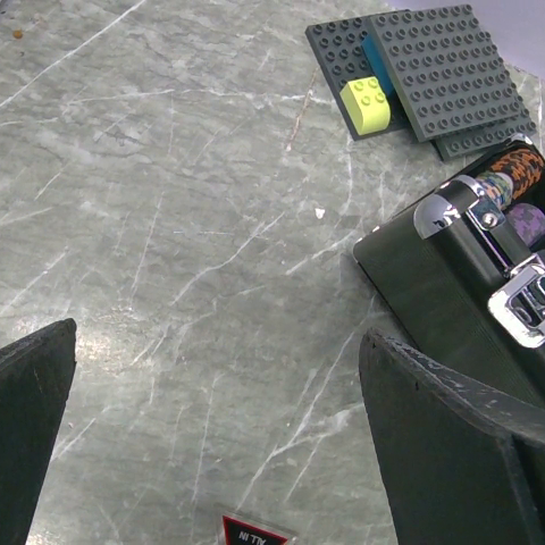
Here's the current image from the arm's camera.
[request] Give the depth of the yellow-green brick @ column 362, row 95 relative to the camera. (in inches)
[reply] 18.0 in
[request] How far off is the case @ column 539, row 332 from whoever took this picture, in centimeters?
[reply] 19.1 cm
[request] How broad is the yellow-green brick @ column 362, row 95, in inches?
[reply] 1.5 in
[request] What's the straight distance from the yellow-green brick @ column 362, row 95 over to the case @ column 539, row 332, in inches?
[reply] 12.9 in
